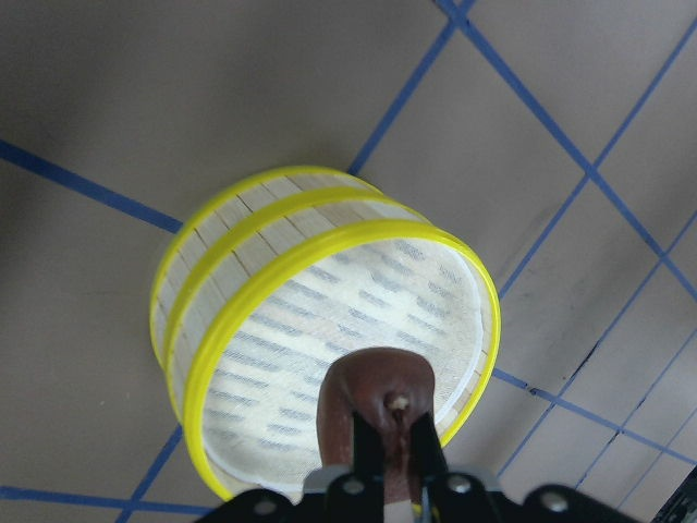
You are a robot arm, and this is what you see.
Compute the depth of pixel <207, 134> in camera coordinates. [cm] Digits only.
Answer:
32.7
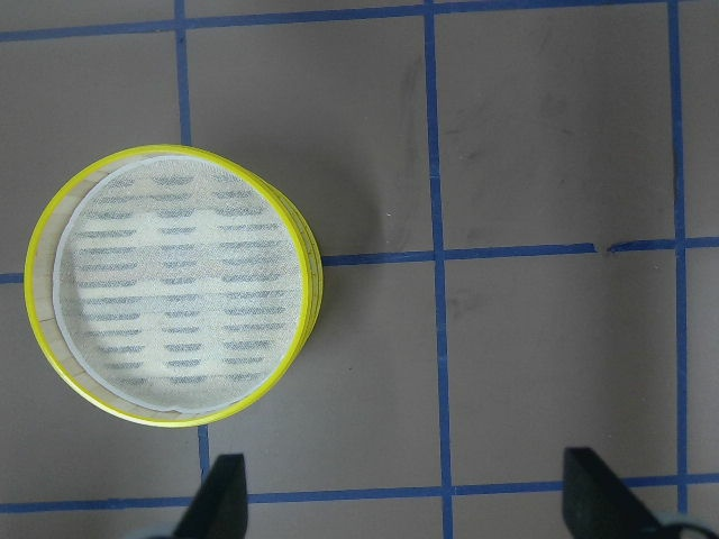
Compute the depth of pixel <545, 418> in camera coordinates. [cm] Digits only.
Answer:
52.0
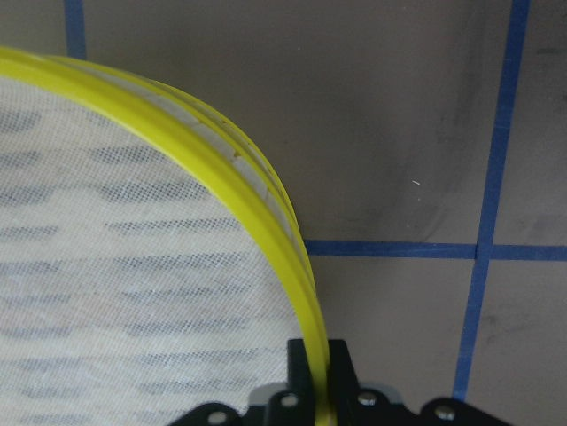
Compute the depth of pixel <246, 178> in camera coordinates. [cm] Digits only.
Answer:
11.9
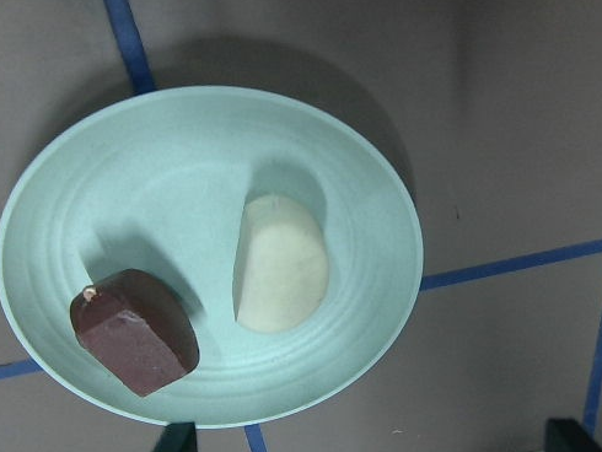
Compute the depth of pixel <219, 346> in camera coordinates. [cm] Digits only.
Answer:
32.1
